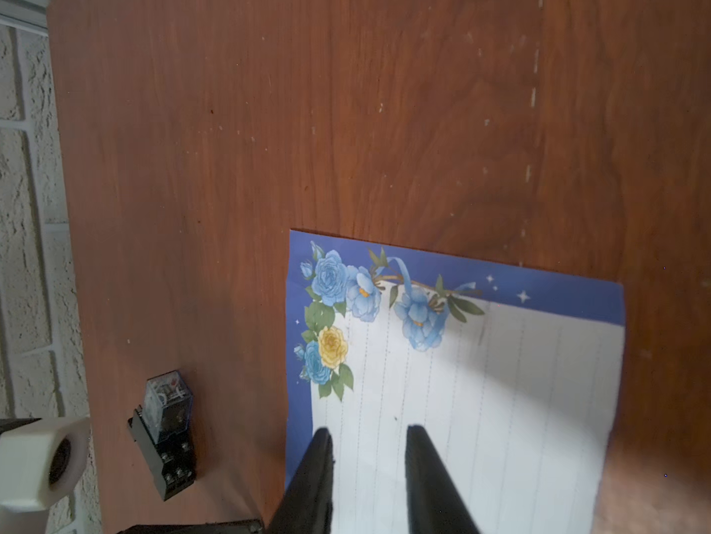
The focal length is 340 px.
### Give the depth of point column 558, row 467 relative to the camera. Give it in inches. Reply in plain English.
Point column 558, row 467 sits about 3.8 inches away.

### I'm checking: point column 522, row 237 further than 1.9 inches from the camera? Answer yes or no.
yes

### Estimate the distance that separates point column 703, row 373 and point column 509, row 185. Give it in inches. Reply in plain English.
Estimated: 2.4 inches.

### Estimate the camera's range to point column 703, row 373. Give it in inches. Reply in plain English.
2.9 inches from the camera.

### Range to point column 53, row 69? Give it in inches. Reply in plain English.
Somewhere near 15.3 inches.

### what is distance of point column 399, row 284 to the camera
Give it in inches. Reply in plain English.
Roughly 4.9 inches.

### Guess how far point column 509, row 185 is from the lens. Give it in inches. Reply in plain English.
It's 3.8 inches away.

